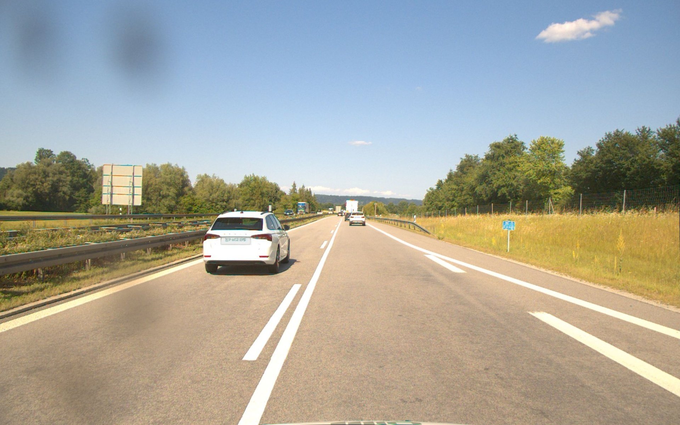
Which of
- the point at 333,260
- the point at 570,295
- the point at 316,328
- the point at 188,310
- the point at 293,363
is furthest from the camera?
the point at 333,260

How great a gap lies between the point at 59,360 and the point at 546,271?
488 inches

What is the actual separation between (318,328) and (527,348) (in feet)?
8.76

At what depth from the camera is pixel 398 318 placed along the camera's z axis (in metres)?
8.24

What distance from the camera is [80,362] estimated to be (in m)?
5.82

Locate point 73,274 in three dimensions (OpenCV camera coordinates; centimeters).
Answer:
(-575, 132, 1208)

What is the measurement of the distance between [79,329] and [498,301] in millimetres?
6616

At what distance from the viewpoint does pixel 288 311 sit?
29.0 feet

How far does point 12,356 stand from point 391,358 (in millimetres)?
3961

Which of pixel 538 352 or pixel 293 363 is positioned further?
pixel 538 352

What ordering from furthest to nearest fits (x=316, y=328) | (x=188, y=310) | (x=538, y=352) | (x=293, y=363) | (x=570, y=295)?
1. (x=570, y=295)
2. (x=188, y=310)
3. (x=316, y=328)
4. (x=538, y=352)
5. (x=293, y=363)

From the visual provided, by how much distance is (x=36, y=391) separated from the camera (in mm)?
4837

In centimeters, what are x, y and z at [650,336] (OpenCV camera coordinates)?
(388, 154, 727)

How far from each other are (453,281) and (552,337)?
19.0 ft

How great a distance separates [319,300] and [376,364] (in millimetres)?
4131

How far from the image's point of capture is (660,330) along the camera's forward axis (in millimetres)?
7641

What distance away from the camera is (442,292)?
10.9 meters

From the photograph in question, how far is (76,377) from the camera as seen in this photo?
17.3 ft

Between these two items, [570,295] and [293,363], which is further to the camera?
[570,295]

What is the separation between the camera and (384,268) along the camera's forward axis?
15.6m

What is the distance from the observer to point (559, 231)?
28.3 m

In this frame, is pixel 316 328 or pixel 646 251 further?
pixel 646 251

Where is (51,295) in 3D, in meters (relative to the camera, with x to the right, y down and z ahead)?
(-4.88, 1.37, 9.49)
